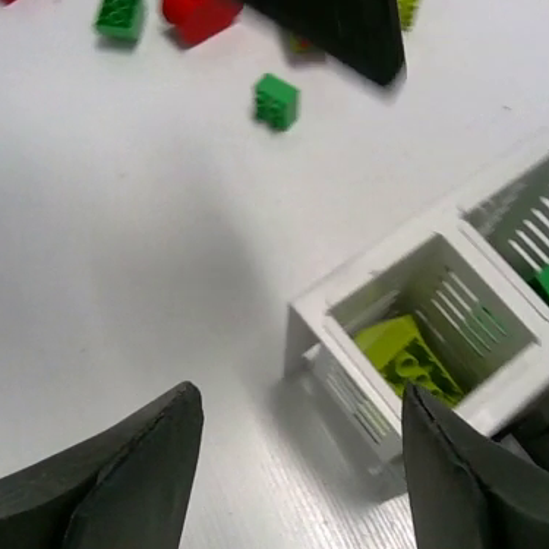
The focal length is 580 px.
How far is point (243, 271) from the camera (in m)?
0.423
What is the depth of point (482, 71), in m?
0.517
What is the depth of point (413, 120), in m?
0.489
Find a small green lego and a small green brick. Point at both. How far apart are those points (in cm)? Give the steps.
Small green lego: at (277, 98), depth ≈ 44.6 cm
Small green brick: at (122, 16), depth ≈ 47.9 cm
Offset in the image plane ≈ 15.8 cm
Depth offset = 47.9 - 44.6 = 3.3 cm
Total distance = sqrt(offset in the image plane^2 + depth offset^2) = sqrt(15.8^2 + 3.3^2) = 16.1 cm
